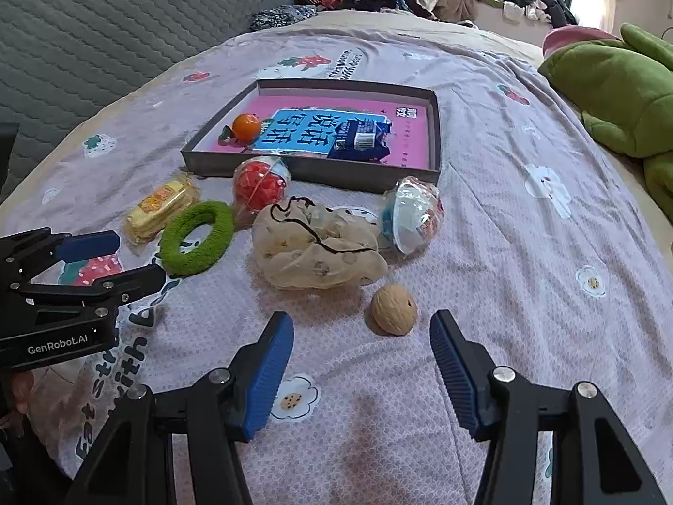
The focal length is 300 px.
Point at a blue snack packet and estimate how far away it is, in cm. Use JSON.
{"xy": [359, 141], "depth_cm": 31.2}
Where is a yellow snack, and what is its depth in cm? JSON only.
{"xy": [147, 219], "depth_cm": 23.4}
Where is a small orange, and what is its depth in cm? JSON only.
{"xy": [246, 128], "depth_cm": 34.1}
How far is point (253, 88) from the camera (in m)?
0.43
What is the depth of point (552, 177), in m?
0.33
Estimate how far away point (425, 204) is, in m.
0.22
